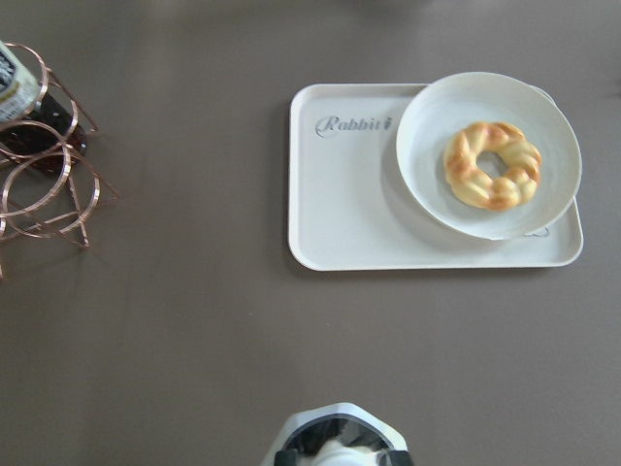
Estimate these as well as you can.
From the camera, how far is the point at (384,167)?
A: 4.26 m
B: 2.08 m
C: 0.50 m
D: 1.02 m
C
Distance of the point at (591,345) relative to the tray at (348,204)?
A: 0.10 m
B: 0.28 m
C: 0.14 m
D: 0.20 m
B
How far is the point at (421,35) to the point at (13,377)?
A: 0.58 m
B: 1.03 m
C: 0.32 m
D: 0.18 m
A
